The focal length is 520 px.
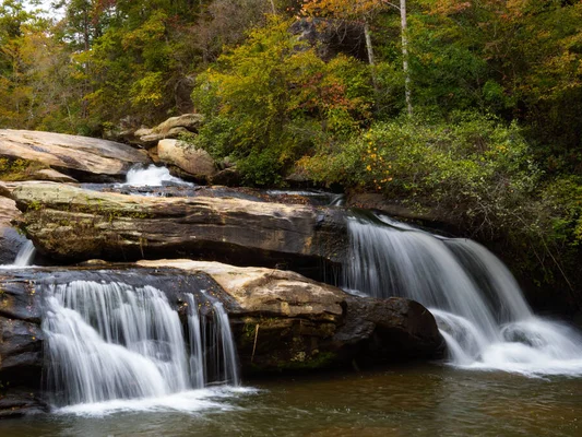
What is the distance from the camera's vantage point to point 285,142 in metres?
16.0

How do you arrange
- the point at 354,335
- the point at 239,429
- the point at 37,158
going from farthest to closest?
the point at 37,158
the point at 354,335
the point at 239,429

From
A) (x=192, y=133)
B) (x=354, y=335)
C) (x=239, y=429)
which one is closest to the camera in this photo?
(x=239, y=429)

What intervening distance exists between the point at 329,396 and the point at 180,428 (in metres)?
2.14

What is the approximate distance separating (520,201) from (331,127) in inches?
228

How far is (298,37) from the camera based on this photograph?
1869 centimetres

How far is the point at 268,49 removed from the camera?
16.0 m

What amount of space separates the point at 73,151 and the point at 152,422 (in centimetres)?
1278

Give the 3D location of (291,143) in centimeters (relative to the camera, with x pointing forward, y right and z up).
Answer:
(1578, 0, 228)

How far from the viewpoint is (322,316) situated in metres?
7.83

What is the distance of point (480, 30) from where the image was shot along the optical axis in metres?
15.0

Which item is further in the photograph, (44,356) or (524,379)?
(524,379)

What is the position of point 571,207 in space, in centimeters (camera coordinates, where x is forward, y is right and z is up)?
(1177, 645, 26)

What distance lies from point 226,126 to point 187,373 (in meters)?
11.5

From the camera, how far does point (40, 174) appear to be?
13.9 m

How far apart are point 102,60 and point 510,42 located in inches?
749

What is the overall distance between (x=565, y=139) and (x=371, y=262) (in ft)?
23.9

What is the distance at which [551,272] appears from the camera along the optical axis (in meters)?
12.0

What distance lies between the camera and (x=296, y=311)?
7.67 meters

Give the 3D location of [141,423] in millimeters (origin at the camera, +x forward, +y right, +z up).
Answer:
(5546, -1597, -2188)

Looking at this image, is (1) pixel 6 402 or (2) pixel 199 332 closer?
(1) pixel 6 402

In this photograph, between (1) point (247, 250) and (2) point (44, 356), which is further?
(1) point (247, 250)

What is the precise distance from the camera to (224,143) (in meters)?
17.0
